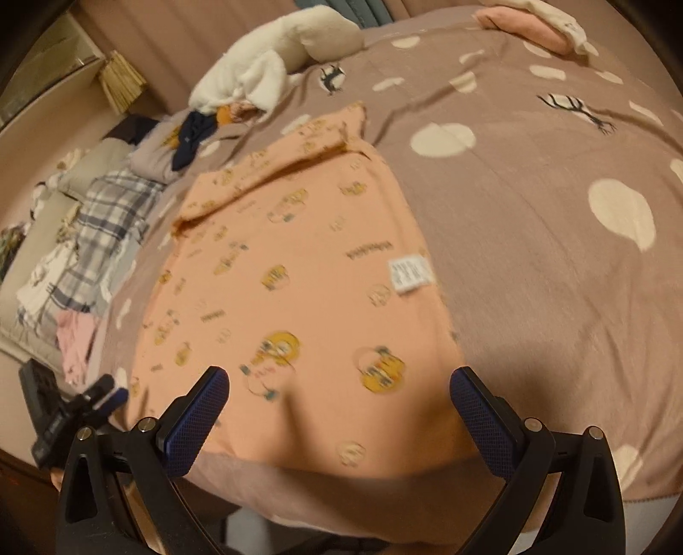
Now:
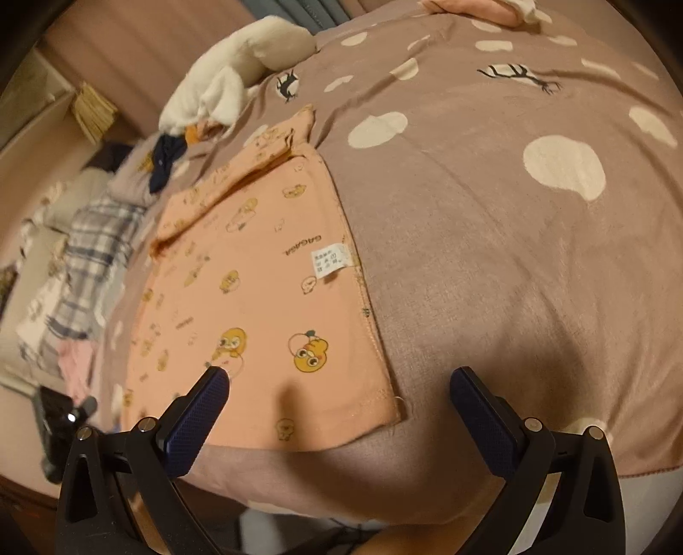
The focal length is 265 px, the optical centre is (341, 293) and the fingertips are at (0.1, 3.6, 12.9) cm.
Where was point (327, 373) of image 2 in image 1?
[404, 397]
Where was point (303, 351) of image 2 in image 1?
[373, 370]
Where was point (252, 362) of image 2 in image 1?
[305, 373]
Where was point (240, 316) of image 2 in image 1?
[290, 319]
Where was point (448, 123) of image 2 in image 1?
[517, 147]
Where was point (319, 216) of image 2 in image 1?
[389, 221]
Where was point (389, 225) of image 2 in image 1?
[468, 245]
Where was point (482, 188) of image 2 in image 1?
[555, 222]
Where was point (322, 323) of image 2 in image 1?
[398, 341]
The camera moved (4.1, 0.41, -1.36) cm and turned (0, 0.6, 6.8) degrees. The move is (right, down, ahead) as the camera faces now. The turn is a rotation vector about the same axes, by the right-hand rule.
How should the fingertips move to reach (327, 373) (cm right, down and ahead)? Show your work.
Same point in image 1: (404, 397)
Lens distortion: small
With the camera's turn undone = (404, 397) rotated by (0, -0.6, -6.8) degrees = (413, 389)
Parallax in x = 413 - 327 = 86 px
Pixels from centre = 413 - 341 = 72 px
Depth = (focal length * move right - pixels from centre * move ahead) / parallax = (265 * 4.1 - 72 * (-1.36)) / 86 = (1086.5 - (-97.92)) / 86 = 1184.42 / 86 = 13.8 cm
Right of the camera = (x - centre x) * depth / focal length = (327 - 341) * 13.8 / 265 = -0.7 cm
Down from the camera = (y - centre y) * depth / focal length = (373 - 293) * 13.8 / 265 = 4.2 cm
From the fingertips = (right, down, depth) - fingertips = (-0.7, 4.2, 13.8) - (0.1, 3.6, 12.9) = (-0.8, 0.6, 0.9) cm
Would closing now pinch that exact spot? maybe
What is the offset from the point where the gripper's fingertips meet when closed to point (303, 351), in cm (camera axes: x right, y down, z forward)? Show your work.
Same point in image 1: (373, 370)
Lens distortion: small
With the camera's turn undone = (373, 370) rotated by (0, -0.6, -6.8) degrees = (379, 366)
Parallax in x = 379 - 303 = 76 px
Pixels from centre = 379 - 341 = 38 px
Depth = (focal length * move right - pixels from centre * move ahead) / parallax = (265 * 4.1 - 38 * (-1.36)) / 76 = (1086.5 - (-51.68)) / 76 = 1138.18 / 76 = 15.0 cm
Right of the camera = (x - centre x) * depth / focal length = (303 - 341) * 15.0 / 265 = -2.2 cm
Down from the camera = (y - centre y) * depth / focal length = (351 - 293) * 15.0 / 265 = 3.3 cm
From the fingertips = (right, down, depth) - fingertips = (-2.2, 3.3, 15.0) - (0.1, 3.6, 12.9) = (-2.3, -0.3, 2.1) cm
Would closing now pinch that exact spot? no
